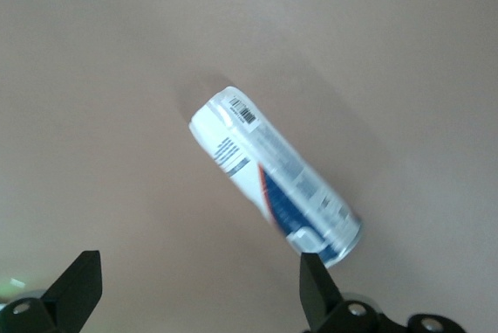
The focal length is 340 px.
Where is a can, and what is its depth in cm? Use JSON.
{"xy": [295, 200], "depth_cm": 34.3}
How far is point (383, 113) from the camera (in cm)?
38.2
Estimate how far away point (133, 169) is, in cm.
45.3
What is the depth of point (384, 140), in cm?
38.6
